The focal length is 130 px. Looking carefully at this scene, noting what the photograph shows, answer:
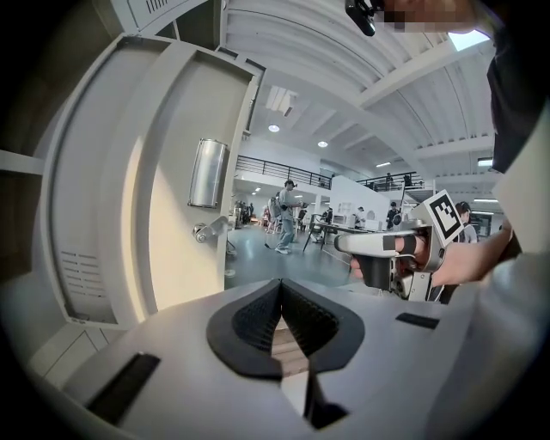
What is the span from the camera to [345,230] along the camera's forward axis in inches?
91.32

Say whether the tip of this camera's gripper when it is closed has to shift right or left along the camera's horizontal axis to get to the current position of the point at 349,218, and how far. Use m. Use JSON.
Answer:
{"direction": "right", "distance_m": 1.480}

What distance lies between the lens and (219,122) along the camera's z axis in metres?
0.163

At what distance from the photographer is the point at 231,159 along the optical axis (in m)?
0.166

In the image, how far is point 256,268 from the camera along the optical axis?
1.878 metres

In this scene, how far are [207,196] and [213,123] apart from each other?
117 mm

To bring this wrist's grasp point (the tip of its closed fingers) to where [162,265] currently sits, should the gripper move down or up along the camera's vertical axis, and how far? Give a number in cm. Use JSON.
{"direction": "down", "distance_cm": 2.4}

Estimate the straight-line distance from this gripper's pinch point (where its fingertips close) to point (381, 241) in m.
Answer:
0.124

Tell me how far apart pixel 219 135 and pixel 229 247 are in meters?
2.411

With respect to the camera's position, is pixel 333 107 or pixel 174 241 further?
pixel 333 107

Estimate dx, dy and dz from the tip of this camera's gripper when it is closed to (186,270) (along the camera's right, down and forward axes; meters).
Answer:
(-0.150, 0.030, 0.062)

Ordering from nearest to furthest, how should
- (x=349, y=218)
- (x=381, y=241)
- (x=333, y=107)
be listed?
(x=381, y=241), (x=333, y=107), (x=349, y=218)

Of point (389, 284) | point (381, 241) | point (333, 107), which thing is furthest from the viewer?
point (333, 107)

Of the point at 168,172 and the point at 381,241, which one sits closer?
the point at 381,241

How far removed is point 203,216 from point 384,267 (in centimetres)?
28.2

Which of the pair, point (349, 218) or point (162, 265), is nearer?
point (162, 265)

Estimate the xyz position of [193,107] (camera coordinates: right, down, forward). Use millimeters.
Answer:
(-138, -185, 156)

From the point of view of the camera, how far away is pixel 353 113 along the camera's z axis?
1.363 metres

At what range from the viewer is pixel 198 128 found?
0.159 m

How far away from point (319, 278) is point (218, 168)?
2.084 metres

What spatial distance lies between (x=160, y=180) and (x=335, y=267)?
8.914 feet

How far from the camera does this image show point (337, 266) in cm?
233.1

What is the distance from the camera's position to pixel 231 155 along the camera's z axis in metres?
0.166

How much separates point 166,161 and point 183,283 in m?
0.196

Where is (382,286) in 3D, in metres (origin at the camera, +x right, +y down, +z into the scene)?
(0.172, 0.112, 0.160)

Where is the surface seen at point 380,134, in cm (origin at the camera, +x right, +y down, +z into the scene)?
(169.2, -135.6, 155.7)

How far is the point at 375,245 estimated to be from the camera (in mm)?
134
